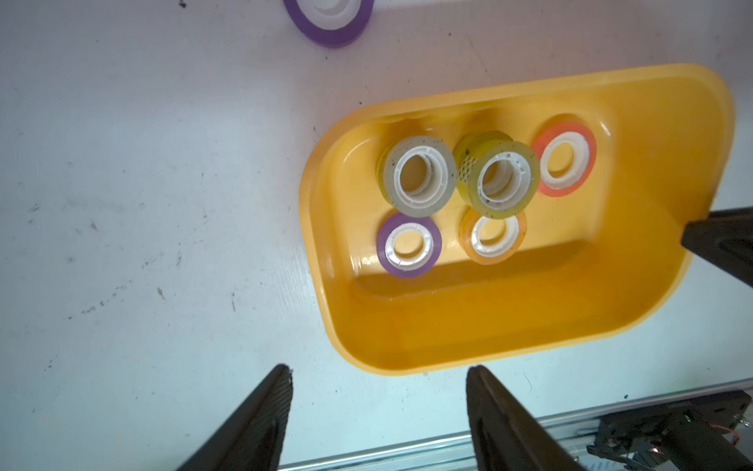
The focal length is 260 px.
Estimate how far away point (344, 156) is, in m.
0.190
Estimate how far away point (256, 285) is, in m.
0.222
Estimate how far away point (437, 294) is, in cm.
23.4
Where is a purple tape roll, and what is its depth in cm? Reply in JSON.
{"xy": [404, 267], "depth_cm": 21.9}
